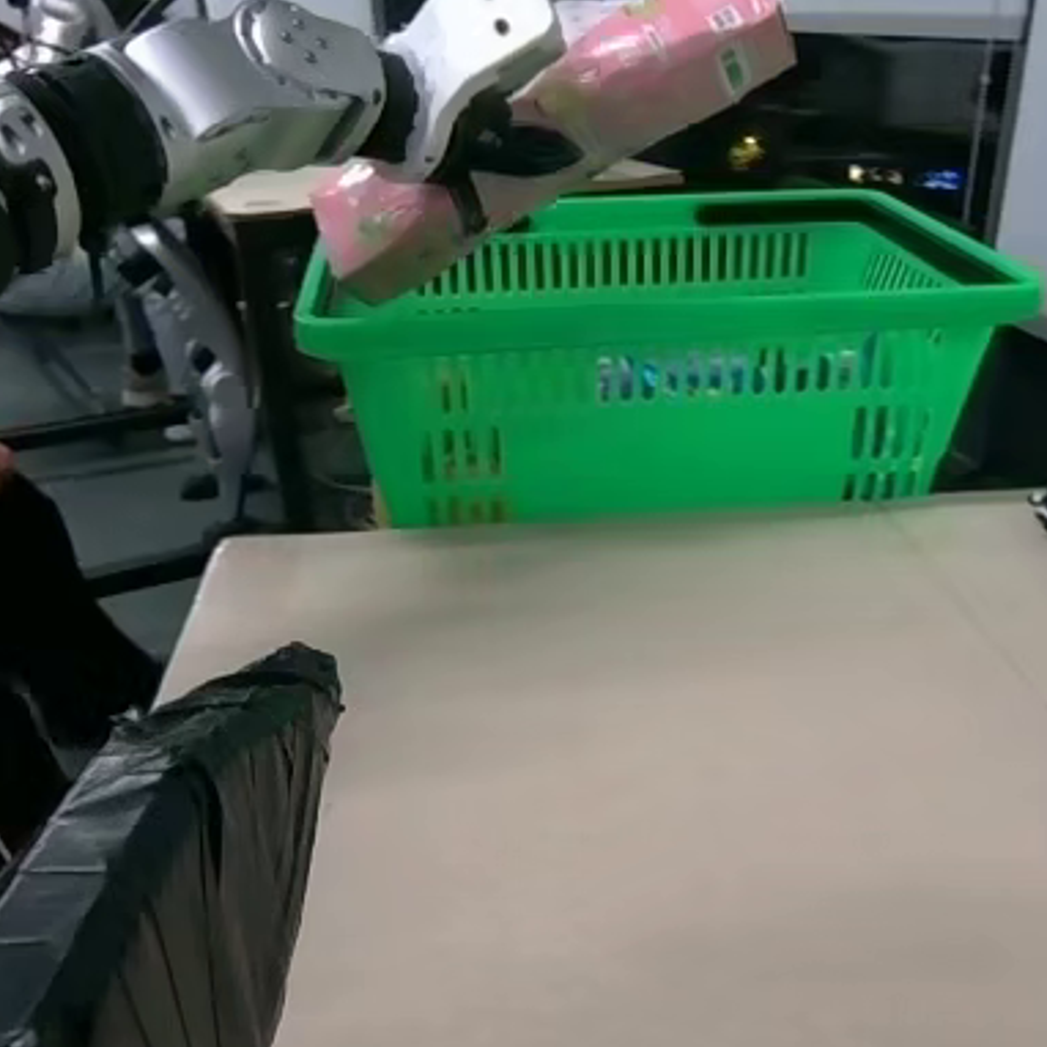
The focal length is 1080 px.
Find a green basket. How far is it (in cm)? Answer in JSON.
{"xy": [760, 401], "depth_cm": 59.3}
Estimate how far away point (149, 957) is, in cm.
6.2
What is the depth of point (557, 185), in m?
0.537
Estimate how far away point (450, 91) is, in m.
0.454
